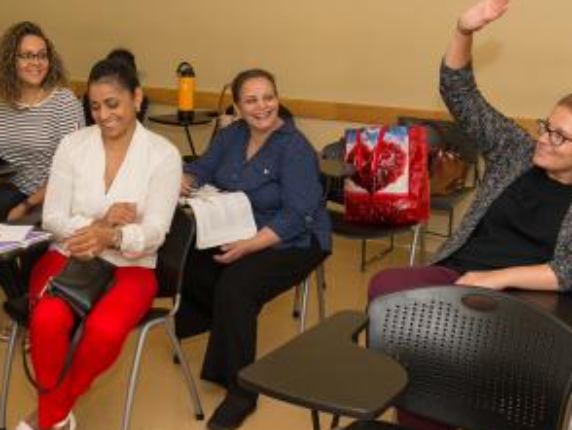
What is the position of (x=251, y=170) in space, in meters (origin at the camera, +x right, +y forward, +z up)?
(-0.14, 3.72, 0.18)

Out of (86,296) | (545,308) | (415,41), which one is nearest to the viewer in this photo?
(545,308)

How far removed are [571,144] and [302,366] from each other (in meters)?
1.24

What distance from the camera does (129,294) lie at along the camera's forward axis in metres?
3.13

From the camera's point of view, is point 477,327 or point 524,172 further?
point 524,172

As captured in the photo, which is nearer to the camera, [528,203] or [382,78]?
[528,203]

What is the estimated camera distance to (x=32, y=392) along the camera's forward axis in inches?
141

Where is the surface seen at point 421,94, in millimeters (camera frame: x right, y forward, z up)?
(758, 5436, 688)

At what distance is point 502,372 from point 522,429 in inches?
5.4

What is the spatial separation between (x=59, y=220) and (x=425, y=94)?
9.10ft

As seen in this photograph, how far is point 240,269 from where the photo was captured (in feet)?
11.5

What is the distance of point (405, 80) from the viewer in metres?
5.47

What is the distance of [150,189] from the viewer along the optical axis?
3.25 metres

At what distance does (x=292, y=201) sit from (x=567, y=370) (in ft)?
5.20

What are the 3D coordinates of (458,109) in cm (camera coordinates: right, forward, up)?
(58, 330, 36)

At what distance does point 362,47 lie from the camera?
557 cm

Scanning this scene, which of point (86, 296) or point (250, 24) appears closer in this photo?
point (86, 296)

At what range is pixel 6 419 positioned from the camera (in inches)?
133

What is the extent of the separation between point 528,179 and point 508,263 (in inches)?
10.8

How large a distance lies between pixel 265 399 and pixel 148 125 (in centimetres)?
306

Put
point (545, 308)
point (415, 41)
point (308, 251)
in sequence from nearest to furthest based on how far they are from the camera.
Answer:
1. point (545, 308)
2. point (308, 251)
3. point (415, 41)

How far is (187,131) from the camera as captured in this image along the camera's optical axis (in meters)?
5.98

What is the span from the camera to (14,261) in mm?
3540
